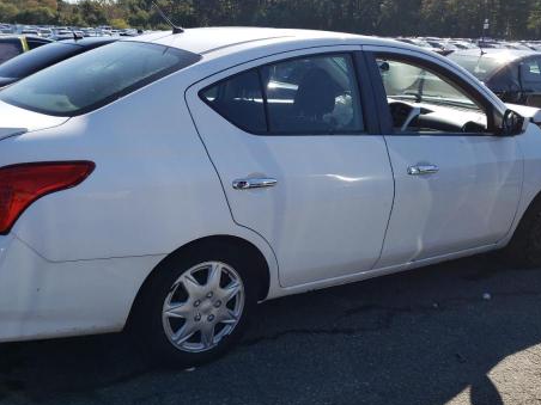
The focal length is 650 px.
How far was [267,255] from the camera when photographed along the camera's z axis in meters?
3.32

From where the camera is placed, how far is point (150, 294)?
299 centimetres

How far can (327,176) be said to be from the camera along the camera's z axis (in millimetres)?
3438

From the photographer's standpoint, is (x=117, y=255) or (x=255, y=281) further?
(x=255, y=281)

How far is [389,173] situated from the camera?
370 cm

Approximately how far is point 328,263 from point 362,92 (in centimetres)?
99

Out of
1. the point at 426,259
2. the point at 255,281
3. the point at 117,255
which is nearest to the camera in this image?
the point at 117,255

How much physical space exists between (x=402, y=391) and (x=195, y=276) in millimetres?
1176

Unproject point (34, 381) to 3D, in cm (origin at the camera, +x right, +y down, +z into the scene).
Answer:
(-116, 88, 309)

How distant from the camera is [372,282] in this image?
4.65 metres

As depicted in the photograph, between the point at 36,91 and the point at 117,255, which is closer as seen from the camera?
the point at 117,255

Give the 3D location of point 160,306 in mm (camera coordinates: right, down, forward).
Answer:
(-520, 494, 3043)

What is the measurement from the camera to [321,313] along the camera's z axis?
410 cm

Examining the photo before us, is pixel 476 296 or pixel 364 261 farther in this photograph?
pixel 476 296

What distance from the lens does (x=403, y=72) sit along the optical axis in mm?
4547

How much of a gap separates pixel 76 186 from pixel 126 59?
1.13 metres

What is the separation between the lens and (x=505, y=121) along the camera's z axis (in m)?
4.33

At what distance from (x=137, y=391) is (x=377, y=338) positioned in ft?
4.80

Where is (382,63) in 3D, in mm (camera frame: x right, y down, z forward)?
(659, -821, 3914)

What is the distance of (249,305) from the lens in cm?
339

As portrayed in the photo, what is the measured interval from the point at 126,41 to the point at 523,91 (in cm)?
809

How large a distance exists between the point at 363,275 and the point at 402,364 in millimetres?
596

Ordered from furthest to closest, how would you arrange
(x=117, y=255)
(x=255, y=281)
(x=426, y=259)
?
(x=426, y=259)
(x=255, y=281)
(x=117, y=255)
